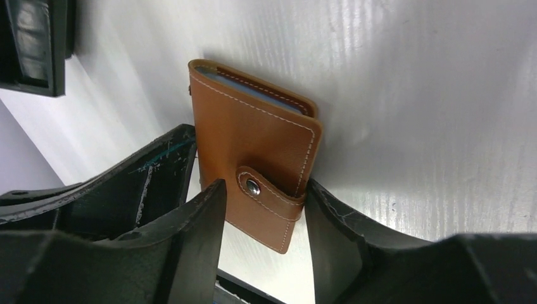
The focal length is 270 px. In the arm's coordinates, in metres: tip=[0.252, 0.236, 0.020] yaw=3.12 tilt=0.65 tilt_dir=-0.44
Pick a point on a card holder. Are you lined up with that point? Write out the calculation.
Card holder: pixel (254, 139)
Going straight down, the gripper lands at: (264, 183)
Offset right in the picture ≈ -0.005 m
Offset up in the picture ≈ 0.028 m
Picture right, in the arm's axes = (cos(yaw), sin(yaw)) = (cos(3.12), sin(3.12)) = (-1.000, 0.022)
Picture up, in the arm's axes = (-sin(yaw), cos(yaw)) = (-0.022, -1.000)
Move = offset right × picture right + offset up × picture up = -0.005 × (-1.000, 0.022) + 0.028 × (-0.022, -1.000) = (0.004, -0.028) m
New position = tip + move = (0.252, 0.236) + (0.004, -0.028) = (0.256, 0.208) m
Length of the move = √(0.004² + (-0.028)²) = 0.028 m
Lined up (within 0.02 m)? 0.028 ≥ 0.02, so no
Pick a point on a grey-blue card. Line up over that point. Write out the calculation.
Grey-blue card: pixel (258, 94)
Going straight down, the gripper lands at: (264, 183)
Offset right in the picture ≈ -0.009 m
Offset up in the picture ≈ 0.047 m
Picture right, in the arm's axes = (cos(yaw), sin(yaw)) = (cos(3.12), sin(3.12)) = (-1.000, 0.022)
Picture up, in the arm's axes = (-sin(yaw), cos(yaw)) = (-0.022, -1.000)
Move = offset right × picture right + offset up × picture up = -0.009 × (-1.000, 0.022) + 0.047 × (-0.022, -1.000) = (0.008, -0.047) m
New position = tip + move = (0.252, 0.236) + (0.008, -0.047) = (0.260, 0.189) m
Length of the move = √(0.008² + (-0.047)²) = 0.048 m
Lined up before moving (within 0.02 m)? 0.048 ≥ 0.02, so no
